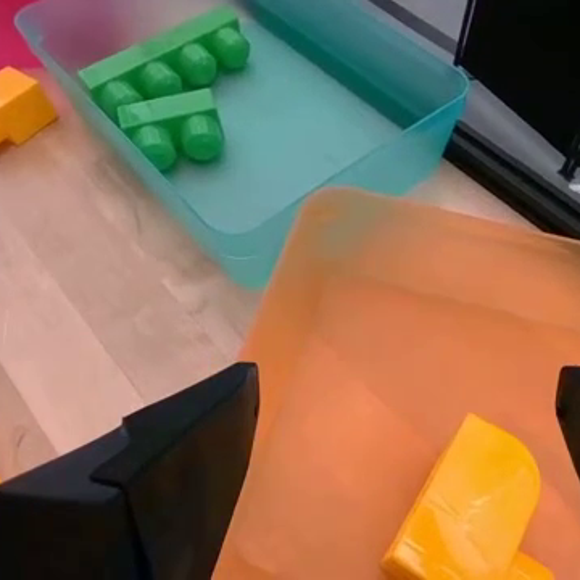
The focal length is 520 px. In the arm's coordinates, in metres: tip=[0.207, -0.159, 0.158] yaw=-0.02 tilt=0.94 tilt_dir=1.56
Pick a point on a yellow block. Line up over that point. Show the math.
Yellow block: pixel (468, 500)
Going straight down, the gripper lands at: (392, 523)
Error right in the image ≈ 0.026 m
Error up in the image ≈ -0.003 m
Image right, in the arm's axes = (cos(yaw), sin(yaw)) = (cos(-0.02), sin(-0.02)) = (1.000, -0.020)
Image up, in the arm's axes = (-sin(yaw), cos(yaw)) = (0.020, 1.000)
Move = error right * image right + error up * image up = 0.026 * (1.000, -0.020) + (-0.003) * (0.020, 1.000) = (0.026, -0.004) m
Goal = tip + move = (0.207, -0.159) + (0.026, -0.004) = (0.233, -0.163) m
Distance to move = sqrt(0.026^2 + (-0.004)^2) = 0.026 m
Already lined up (within 0.02 m)? 0.026 >= 0.02, so no
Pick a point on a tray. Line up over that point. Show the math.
Tray: pixel (363, 323)
Going straight down, the gripper lands at: (392, 523)
Error right in the image ≈ -0.014 m
Error up in the image ≈ 0.108 m
Image right, in the arm's axes = (cos(yaw), sin(yaw)) = (cos(-0.02), sin(-0.02)) = (1.000, -0.020)
Image up, in the arm's axes = (-sin(yaw), cos(yaw)) = (0.020, 1.000)
Move = error right * image right + error up * image up = -0.014 * (1.000, -0.020) + 0.108 * (0.020, 1.000) = (-0.012, 0.108) m
Goal = tip + move = (0.207, -0.159) + (-0.012, 0.108) = (0.195, -0.051) m
Distance to move = sqrt((-0.012)^2 + 0.108^2) = 0.109 m
Already lined up (within 0.02 m)? 0.109 >= 0.02, so no
